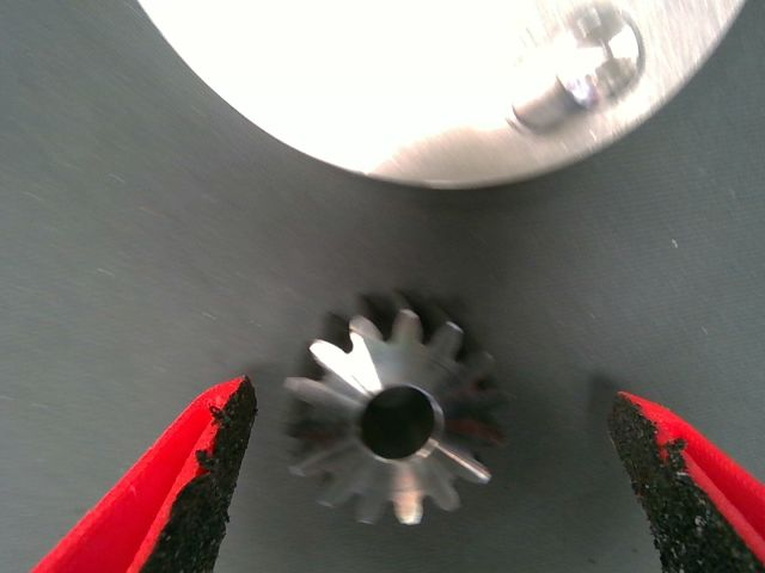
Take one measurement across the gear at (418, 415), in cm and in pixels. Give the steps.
True size ≈ 3.7 cm
Edges: (304, 425), (489, 410)
Apparent size = √((489 − 304)² + (425 − 410)²) = 186 px
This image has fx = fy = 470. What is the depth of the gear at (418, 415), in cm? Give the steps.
Depth = focal length × true size ÷ apparent size = 470 × 3.7 ÷ 186 = 9.3 cm
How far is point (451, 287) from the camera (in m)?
0.11
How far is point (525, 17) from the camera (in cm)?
9.2
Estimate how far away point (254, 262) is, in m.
0.10
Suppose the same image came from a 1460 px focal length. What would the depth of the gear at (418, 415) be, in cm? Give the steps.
Depth = focal length × true size ÷ apparent size = 1460 × 3.7 ÷ 186 = 29.0 cm
